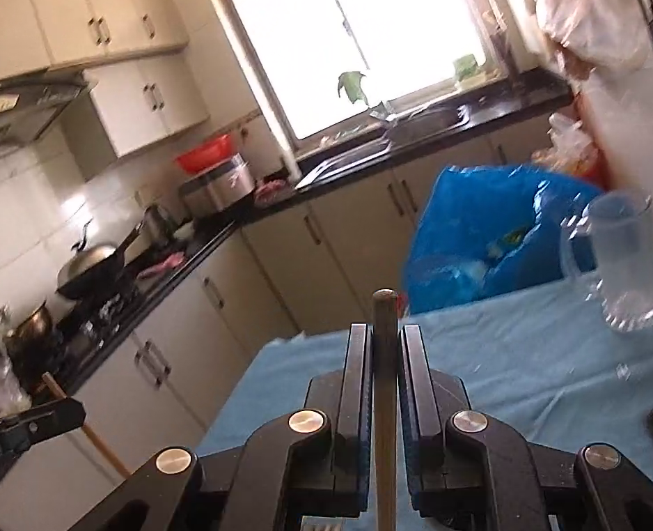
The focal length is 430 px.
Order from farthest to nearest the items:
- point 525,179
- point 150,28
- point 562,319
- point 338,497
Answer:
point 150,28 → point 525,179 → point 562,319 → point 338,497

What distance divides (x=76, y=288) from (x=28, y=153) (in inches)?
27.95

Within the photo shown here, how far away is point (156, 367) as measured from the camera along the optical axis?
1.284m

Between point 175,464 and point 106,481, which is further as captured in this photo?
point 106,481

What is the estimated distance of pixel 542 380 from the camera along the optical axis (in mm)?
429

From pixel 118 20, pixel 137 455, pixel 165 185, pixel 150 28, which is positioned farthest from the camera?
pixel 165 185

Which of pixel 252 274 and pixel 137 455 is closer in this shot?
pixel 137 455

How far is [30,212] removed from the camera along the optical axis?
1.482 m

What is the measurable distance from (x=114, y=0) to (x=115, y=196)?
96.9 centimetres

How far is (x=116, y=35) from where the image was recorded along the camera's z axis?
1.584 metres

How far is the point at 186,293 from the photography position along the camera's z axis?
4.902 ft

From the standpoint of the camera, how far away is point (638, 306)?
1.306ft

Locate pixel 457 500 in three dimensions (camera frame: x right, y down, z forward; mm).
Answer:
(22, 43, 66)

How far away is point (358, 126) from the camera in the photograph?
2134mm

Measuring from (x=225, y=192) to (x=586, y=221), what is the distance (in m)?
1.557

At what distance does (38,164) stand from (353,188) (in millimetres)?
1401

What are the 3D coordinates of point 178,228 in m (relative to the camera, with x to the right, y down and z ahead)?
(-0.735, -0.171, 2.025)

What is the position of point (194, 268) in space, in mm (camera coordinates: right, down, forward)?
(-497, 18, 1560)

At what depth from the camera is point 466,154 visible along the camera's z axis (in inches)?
55.37

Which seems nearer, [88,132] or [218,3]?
[88,132]

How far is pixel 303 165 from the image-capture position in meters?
2.163

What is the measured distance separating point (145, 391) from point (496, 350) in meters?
1.092
